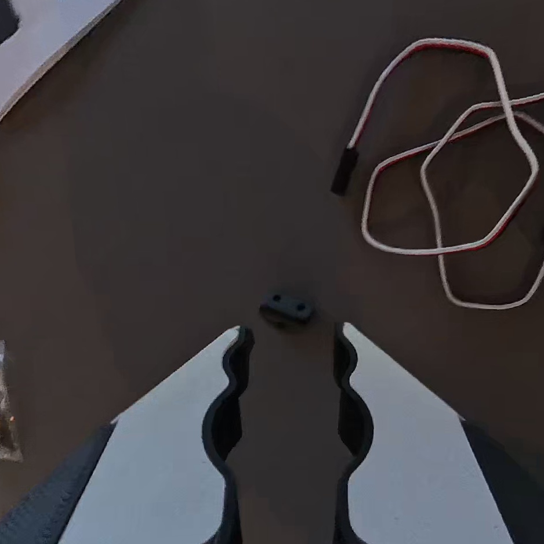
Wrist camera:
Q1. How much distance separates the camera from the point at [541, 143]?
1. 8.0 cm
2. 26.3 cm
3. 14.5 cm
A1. 3

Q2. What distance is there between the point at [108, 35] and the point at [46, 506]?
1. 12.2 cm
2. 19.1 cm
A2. 2

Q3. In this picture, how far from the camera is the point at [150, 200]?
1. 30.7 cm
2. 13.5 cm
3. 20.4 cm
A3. 3

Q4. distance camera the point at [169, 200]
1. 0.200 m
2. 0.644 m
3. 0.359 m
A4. 1

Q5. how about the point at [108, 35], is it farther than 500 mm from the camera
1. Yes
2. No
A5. 2

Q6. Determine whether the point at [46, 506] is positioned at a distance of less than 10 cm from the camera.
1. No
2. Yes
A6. 2

